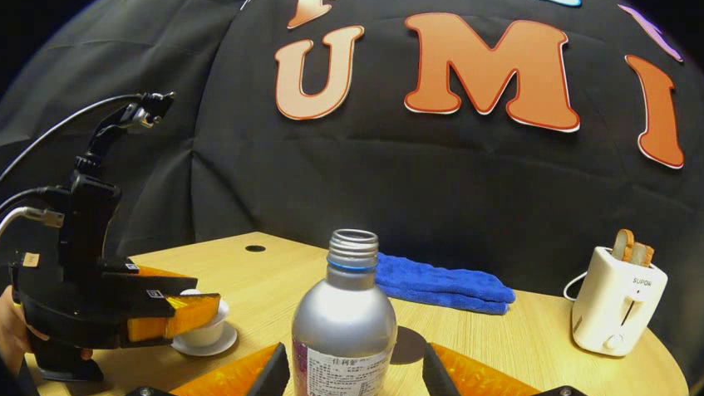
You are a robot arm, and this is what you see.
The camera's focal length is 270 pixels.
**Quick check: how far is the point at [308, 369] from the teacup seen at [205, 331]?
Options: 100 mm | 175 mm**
175 mm

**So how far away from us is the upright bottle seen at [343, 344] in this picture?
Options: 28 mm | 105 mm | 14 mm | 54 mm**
105 mm

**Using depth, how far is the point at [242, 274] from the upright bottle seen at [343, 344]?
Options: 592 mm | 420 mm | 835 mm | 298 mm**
420 mm

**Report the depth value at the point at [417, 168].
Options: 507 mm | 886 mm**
507 mm

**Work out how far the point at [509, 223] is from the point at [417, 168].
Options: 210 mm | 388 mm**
210 mm

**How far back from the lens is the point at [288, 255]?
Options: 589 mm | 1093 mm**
589 mm

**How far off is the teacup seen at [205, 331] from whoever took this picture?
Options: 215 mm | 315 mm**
215 mm

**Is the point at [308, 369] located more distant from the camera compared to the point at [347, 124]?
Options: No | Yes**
No

